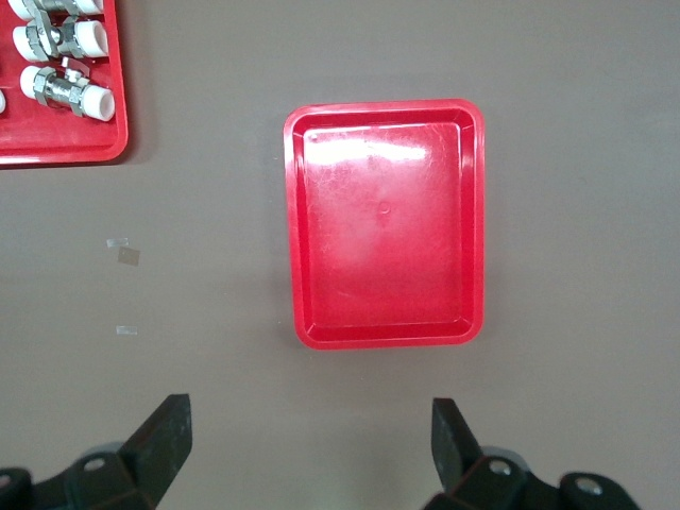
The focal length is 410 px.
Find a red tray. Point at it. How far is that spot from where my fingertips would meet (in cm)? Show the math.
Where the fingertips would meet: at (315, 406), depth ≈ 16.4 cm
Red tray: at (386, 175), depth ≈ 57.4 cm
Forward = object depth - fingertip depth = 57.4 - 16.4 = 41.0 cm
Right of the fingertips ≈ 7.2 cm
Down from the fingertips ≈ -17.3 cm
Straight-line distance = sqrt(forward^2 + right^2 + down^2) = sqrt(41.0^2 + 7.2^2 + (-17.3)^2) = 45.1 cm
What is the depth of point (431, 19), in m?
0.546
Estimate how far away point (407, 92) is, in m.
0.560
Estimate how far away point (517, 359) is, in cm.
61.3
